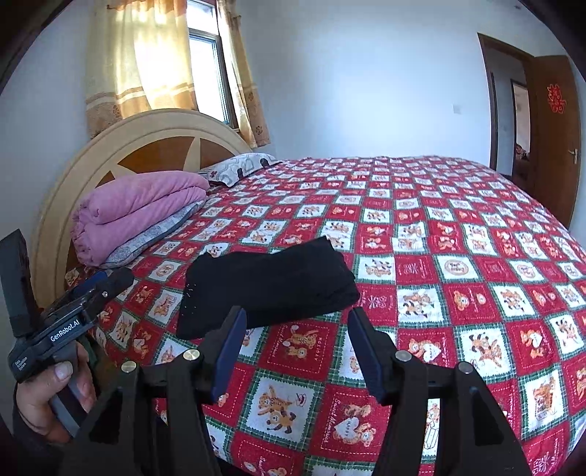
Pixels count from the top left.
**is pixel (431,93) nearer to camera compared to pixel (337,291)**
no

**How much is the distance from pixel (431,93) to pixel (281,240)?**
2.31m

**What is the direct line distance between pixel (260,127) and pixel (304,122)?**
0.61m

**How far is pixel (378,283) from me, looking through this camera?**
0.38m

